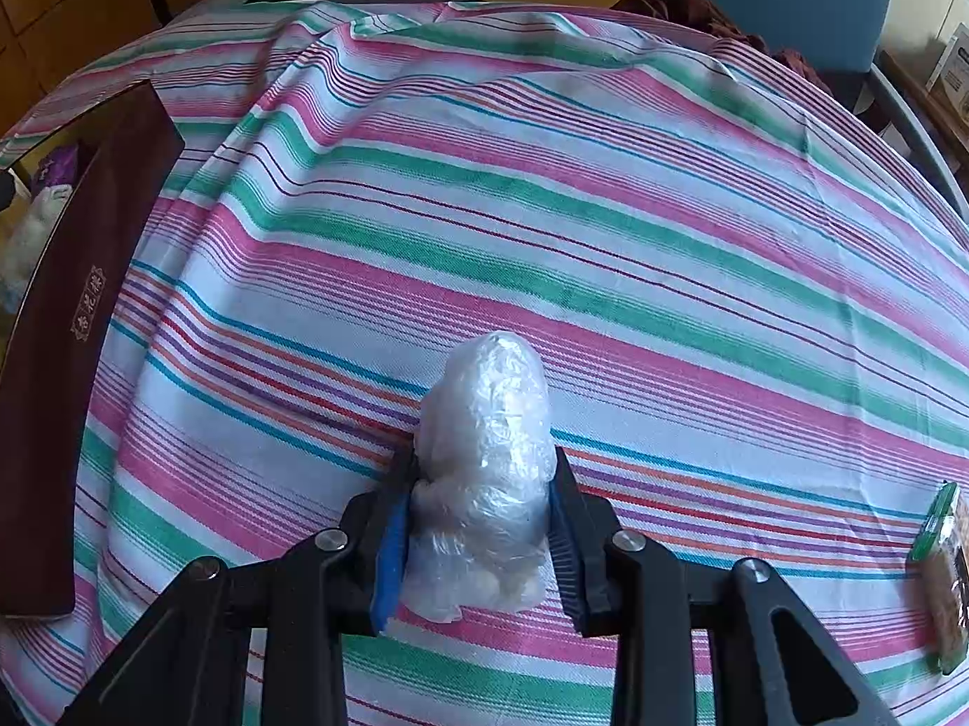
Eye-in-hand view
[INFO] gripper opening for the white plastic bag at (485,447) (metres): 0.031
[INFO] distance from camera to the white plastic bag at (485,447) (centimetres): 9.6
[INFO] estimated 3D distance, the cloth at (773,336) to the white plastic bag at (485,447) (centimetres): 14.0
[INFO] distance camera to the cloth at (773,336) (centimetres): 15.3
